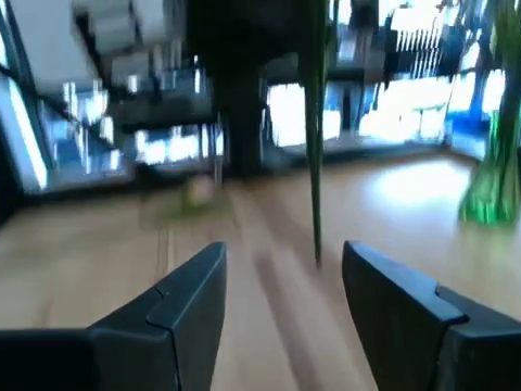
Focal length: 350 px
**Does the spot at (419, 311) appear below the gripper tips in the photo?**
yes

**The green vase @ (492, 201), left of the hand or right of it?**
right

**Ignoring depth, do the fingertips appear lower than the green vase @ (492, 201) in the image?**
yes

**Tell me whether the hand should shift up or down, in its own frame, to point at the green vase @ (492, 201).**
down

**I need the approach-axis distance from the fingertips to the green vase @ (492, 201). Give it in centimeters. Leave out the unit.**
27.3

